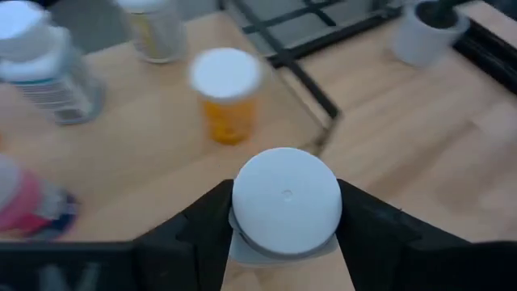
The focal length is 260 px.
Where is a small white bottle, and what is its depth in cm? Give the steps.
Position in the image: (44, 67)
Edges: (22, 91), (69, 32)
Size in the image = √((69 - 22)² + (91 - 32)²) = 75 px
Actual size ≈ 5.4 cm
Depth = focal length · actual size / size in the image = 260 · 5.4 / 75 = 18.7 cm
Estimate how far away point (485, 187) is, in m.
0.374
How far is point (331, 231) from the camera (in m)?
0.086
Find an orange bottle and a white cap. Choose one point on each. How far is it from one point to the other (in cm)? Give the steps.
Orange bottle: pixel (224, 68), depth ≈ 17.3 cm
White cap: pixel (286, 196), depth ≈ 9.0 cm
Difference in the image plane ≈ 7.6 cm
Depth difference = 17.3 - 9.0 = 8.3 cm
Total distance = √(difference in the image plane² + depth difference²) = √(7.6² + 8.3²) = 11.3 cm
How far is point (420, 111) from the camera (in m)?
0.435
